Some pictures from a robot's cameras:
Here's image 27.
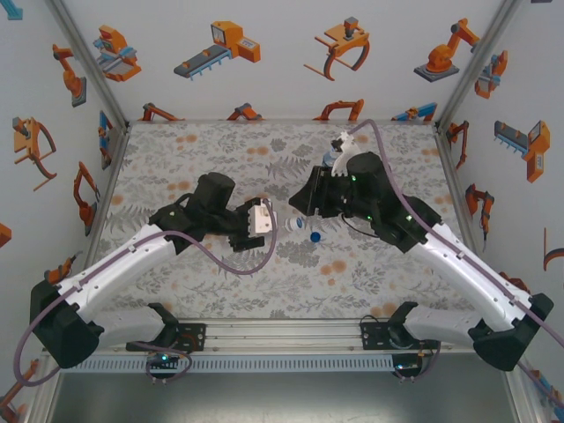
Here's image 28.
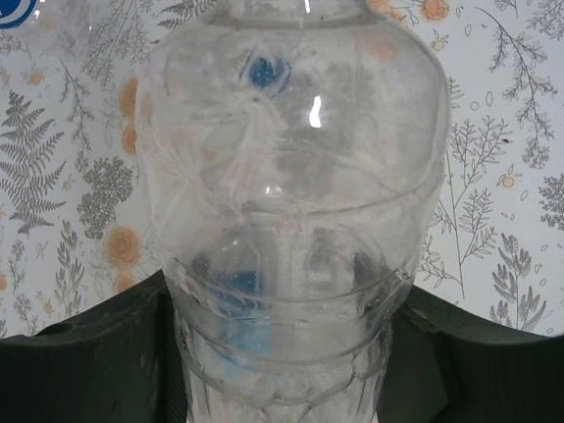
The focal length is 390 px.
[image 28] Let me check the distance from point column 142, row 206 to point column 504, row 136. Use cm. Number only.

31.6

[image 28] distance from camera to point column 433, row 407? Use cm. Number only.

7.3

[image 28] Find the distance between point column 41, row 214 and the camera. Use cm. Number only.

40.0

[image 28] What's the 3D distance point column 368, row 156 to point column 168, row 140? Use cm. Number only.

17.9

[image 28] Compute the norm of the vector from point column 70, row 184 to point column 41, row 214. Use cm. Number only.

4.8

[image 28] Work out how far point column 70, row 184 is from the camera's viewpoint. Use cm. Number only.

39.1

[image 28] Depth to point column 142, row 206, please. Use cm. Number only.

36.8

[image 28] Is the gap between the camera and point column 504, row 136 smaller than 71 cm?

Yes.

